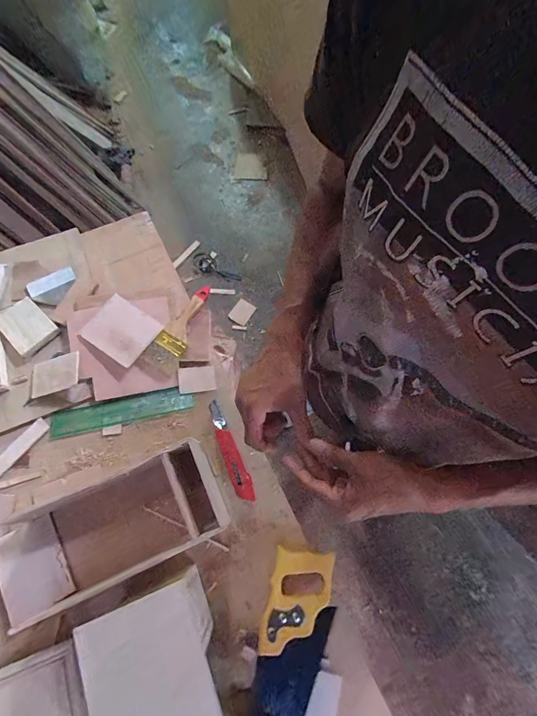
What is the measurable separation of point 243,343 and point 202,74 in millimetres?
1825

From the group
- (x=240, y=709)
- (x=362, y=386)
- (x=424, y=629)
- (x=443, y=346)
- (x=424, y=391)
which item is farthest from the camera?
(x=424, y=629)

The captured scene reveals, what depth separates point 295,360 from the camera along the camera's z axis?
1.318 ft

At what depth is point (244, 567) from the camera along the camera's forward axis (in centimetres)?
55.3

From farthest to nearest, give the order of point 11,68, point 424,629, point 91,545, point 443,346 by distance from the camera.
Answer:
point 11,68, point 424,629, point 91,545, point 443,346

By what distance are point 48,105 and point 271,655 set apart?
225.4cm

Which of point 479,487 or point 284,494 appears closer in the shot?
point 479,487

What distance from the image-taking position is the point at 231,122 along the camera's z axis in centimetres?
198.7

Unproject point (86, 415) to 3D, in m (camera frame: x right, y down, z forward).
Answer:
(-0.333, 0.105, 0.617)

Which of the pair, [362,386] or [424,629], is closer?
[362,386]

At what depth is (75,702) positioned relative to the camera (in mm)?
443

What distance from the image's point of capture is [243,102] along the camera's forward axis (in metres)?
2.009

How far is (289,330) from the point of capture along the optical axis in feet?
1.330

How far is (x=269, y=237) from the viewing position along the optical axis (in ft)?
5.609

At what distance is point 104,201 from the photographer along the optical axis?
1567 mm

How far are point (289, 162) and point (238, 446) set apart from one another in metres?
1.764

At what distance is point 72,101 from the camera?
180.2 centimetres

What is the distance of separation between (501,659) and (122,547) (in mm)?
1457

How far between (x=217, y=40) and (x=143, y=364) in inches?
98.29

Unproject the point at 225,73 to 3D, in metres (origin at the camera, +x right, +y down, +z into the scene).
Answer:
(-0.261, -1.737, 2.058)

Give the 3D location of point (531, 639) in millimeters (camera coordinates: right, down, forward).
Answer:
(942, 1008, 1206)

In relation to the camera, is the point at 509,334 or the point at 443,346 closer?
the point at 509,334

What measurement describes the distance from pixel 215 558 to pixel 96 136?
2.179 metres
